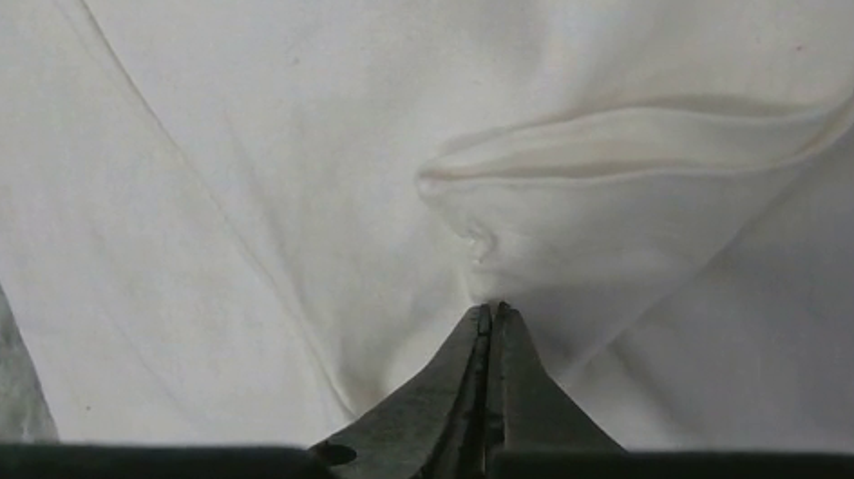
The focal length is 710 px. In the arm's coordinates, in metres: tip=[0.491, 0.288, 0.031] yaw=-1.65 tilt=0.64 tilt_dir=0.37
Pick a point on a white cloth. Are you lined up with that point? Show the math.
White cloth: pixel (704, 87)
Going straight down, the gripper lands at: (501, 317)
Error right in the picture ≈ 0.039 m
Error up in the picture ≈ 0.050 m
Picture right, in the arm's axes = (cos(yaw), sin(yaw)) = (cos(-1.65), sin(-1.65)) = (-0.079, -0.997)
Picture up, in the arm's axes = (-sin(yaw), cos(yaw)) = (0.997, -0.079)
Move = error right × picture right + error up × picture up = 0.039 × (-0.079, -0.997) + 0.050 × (0.997, -0.079) = (0.047, -0.043) m
Goal = tip + move = (0.491, 0.288) + (0.047, -0.043) = (0.538, 0.245) m
Distance to move = √(0.047² + (-0.043)²) = 0.064 m
Lined up (within 0.02 m)? 0.064 ≥ 0.02, so no
